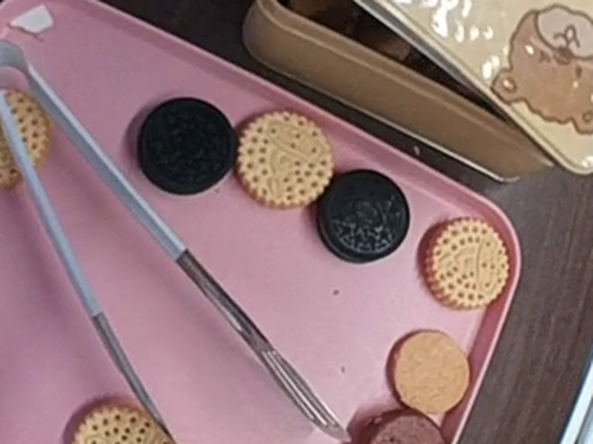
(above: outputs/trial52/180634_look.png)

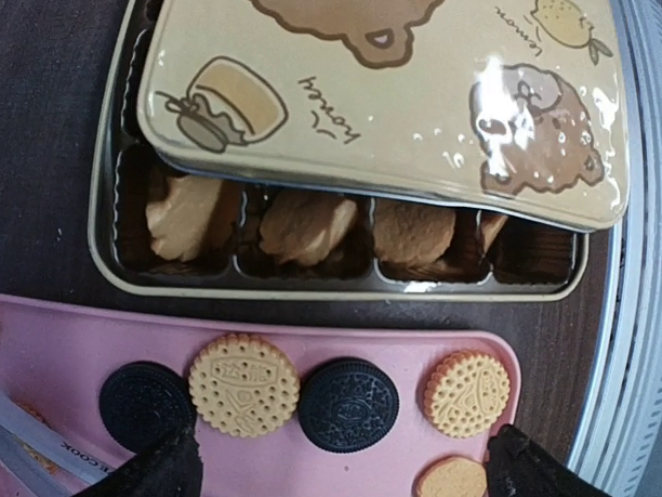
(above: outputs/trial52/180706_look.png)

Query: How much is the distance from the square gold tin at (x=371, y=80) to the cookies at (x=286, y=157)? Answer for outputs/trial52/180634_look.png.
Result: Estimated: 5.5 cm.
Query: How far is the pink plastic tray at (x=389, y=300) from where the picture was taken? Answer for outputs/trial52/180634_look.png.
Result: The depth is 29.7 cm.
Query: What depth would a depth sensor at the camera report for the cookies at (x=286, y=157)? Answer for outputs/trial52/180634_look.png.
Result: Maybe 28.3 cm.
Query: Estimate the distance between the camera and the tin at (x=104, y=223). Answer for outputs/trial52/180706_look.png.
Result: About 10.0 cm from the camera.
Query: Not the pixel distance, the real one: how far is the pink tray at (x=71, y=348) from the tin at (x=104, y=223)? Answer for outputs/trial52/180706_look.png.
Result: Straight line: 8.5 cm.
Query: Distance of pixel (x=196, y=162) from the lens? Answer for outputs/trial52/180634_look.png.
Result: About 27.3 cm.
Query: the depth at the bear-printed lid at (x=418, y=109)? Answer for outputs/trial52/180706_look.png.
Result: About 10.6 cm.
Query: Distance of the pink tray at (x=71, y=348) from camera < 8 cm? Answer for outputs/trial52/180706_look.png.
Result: No.
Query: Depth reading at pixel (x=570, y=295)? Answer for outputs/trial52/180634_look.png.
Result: I'd estimate 32.8 cm.
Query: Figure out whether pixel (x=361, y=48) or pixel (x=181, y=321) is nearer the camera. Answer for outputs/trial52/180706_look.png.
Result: Pixel (x=361, y=48) is nearer the lens.
